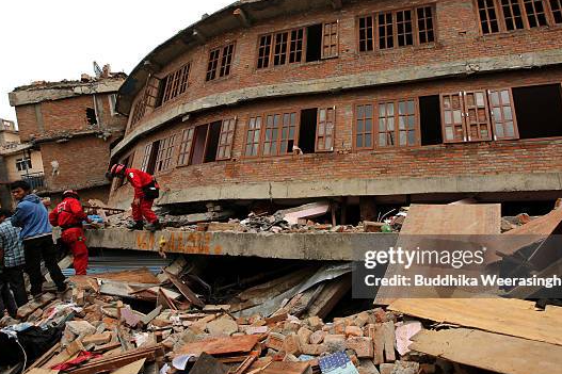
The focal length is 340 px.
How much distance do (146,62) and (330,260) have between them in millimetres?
11701

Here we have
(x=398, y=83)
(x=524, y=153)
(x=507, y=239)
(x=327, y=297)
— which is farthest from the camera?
(x=398, y=83)

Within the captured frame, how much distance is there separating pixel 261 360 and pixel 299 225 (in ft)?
12.4

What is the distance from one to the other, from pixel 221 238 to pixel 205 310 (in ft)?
5.10

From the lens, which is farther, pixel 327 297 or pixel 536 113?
pixel 536 113

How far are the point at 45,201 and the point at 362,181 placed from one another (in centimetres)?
729

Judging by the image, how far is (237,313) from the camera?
6104mm

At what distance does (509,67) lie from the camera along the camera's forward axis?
7.95 metres

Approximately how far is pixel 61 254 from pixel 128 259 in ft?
6.30

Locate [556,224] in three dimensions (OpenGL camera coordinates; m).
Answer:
(3.11, -0.42, -3.73)

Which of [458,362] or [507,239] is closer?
[458,362]

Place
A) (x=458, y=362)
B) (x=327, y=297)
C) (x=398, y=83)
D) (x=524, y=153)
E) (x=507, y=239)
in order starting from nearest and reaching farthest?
(x=458, y=362)
(x=507, y=239)
(x=327, y=297)
(x=524, y=153)
(x=398, y=83)

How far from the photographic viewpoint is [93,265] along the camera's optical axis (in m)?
8.43

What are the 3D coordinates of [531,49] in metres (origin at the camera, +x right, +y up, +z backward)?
(6.05, 3.32, -8.07)

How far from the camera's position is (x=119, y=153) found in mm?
16788

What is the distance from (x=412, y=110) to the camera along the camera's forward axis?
28.6 feet

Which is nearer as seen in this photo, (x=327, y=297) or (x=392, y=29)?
(x=327, y=297)

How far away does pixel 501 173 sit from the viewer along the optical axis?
7.56 meters

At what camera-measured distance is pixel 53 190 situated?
1876 cm

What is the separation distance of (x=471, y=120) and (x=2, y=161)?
1429 inches

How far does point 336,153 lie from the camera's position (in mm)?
9042

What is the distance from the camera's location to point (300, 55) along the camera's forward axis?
10555 millimetres

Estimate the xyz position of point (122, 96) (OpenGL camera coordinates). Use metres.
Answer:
(-7.63, 4.35, -16.78)
